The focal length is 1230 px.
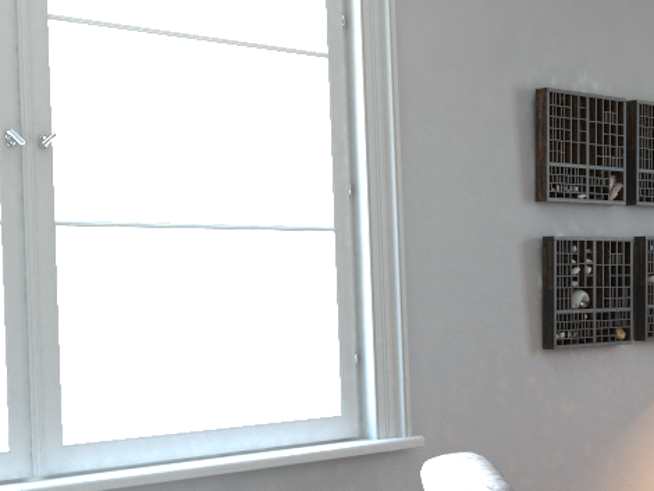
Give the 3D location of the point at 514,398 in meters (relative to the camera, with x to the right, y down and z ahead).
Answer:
(0.67, 0.55, 4.39)

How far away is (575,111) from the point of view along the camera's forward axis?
461 cm

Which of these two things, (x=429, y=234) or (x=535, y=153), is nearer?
(x=429, y=234)

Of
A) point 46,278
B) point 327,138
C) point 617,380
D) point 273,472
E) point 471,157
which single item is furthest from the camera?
point 617,380

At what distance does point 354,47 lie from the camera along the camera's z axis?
4046 mm

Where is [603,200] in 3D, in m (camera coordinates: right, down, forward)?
(1.06, -0.17, 4.69)

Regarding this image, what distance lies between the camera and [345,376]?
395 cm

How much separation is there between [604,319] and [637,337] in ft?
0.80

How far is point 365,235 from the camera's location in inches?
157

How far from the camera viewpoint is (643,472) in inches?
190

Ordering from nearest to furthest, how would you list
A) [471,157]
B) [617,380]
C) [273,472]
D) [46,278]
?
[46,278] → [273,472] → [471,157] → [617,380]

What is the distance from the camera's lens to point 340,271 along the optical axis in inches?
156

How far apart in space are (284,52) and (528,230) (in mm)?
1190

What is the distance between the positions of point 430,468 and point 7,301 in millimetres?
1184

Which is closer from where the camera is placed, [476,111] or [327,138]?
[327,138]

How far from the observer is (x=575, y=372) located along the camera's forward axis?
461 centimetres

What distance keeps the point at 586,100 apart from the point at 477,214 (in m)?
0.69

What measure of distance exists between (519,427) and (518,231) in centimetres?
71

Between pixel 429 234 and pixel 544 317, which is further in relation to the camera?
pixel 544 317

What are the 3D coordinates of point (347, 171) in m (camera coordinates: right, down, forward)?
(0.07, -0.24, 4.01)

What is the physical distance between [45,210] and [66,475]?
0.71 metres

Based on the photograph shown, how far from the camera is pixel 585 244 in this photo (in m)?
4.58

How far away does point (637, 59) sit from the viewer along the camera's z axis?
196 inches
